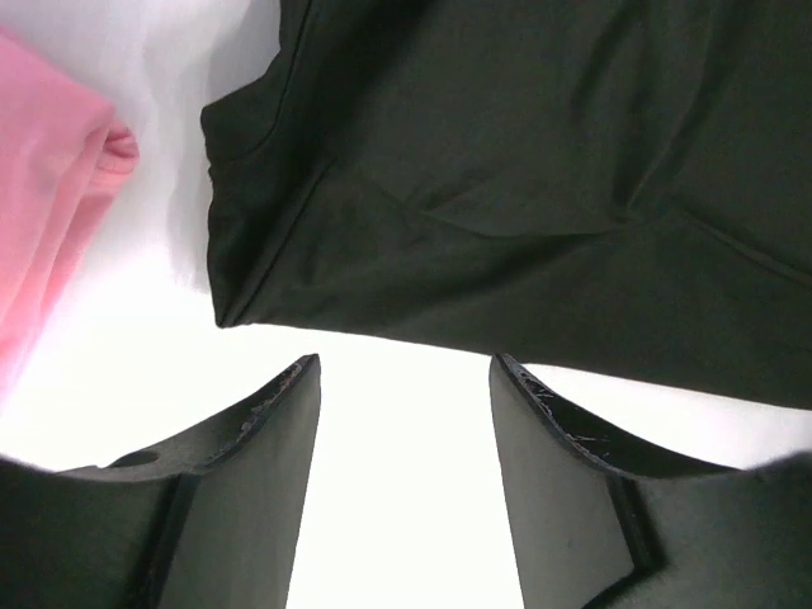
The distance between the lens and the black cloth at pixel 565,183 is 9.0 in.
To line the gripper up with the black cloth at pixel 565,183, it needs to move 2.9 in right.
